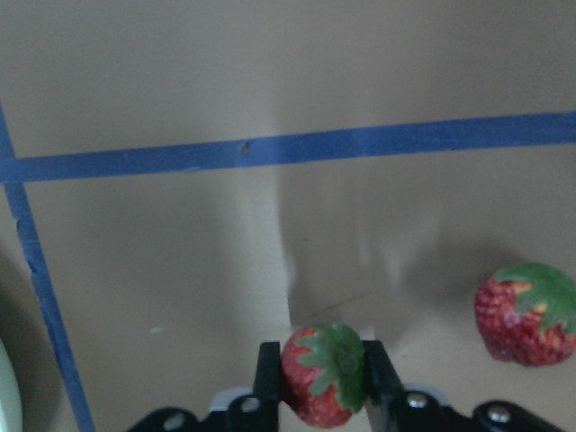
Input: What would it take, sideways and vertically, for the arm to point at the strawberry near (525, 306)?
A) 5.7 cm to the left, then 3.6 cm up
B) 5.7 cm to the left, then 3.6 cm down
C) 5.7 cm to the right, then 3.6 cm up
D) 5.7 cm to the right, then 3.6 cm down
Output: C) 5.7 cm to the right, then 3.6 cm up
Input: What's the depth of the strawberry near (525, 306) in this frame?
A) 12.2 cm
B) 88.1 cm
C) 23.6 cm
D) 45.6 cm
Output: A) 12.2 cm
